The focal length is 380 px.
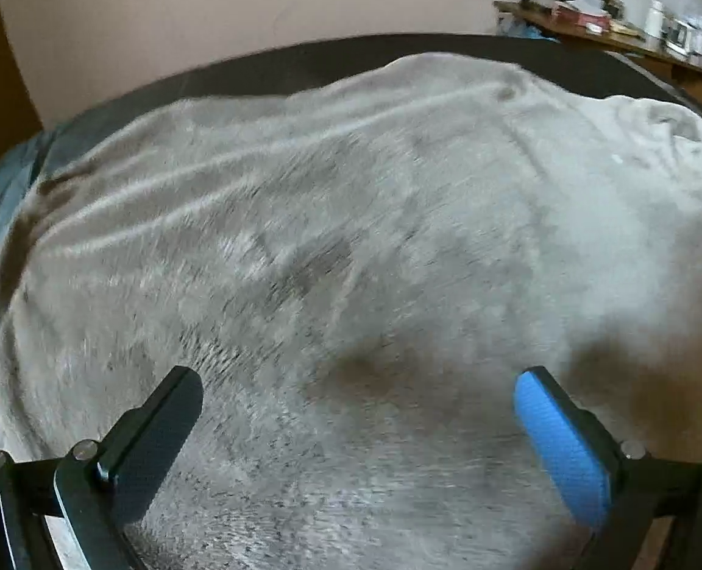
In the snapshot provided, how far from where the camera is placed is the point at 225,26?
1139 millimetres

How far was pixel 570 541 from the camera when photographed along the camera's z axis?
0.10m

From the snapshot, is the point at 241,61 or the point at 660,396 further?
the point at 241,61

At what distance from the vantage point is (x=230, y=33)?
1171 millimetres

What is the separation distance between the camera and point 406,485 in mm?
128

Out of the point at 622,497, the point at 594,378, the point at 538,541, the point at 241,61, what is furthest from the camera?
the point at 241,61

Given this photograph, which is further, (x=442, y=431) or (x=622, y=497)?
(x=442, y=431)

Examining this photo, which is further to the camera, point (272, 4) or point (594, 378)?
point (272, 4)

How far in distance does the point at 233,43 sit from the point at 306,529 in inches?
62.22

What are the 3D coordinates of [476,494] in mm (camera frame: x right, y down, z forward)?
(47, 82, 123)

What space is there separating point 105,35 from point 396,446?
161.0cm

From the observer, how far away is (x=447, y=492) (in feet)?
0.41

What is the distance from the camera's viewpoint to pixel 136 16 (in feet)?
3.14

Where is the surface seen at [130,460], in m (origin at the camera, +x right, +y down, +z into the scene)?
(-0.045, 0.037, 0.060)

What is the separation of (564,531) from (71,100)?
1.80 meters

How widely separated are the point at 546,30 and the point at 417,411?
172.7 cm

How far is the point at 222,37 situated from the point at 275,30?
219mm

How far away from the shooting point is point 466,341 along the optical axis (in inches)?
6.41

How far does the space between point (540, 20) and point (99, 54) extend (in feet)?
6.21

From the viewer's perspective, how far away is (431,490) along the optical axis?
12.6 cm

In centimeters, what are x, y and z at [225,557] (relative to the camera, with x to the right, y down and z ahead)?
(-4.9, 10.8, 11.1)

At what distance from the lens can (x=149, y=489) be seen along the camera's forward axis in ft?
0.21

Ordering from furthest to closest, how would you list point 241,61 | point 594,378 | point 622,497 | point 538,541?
point 241,61, point 594,378, point 538,541, point 622,497
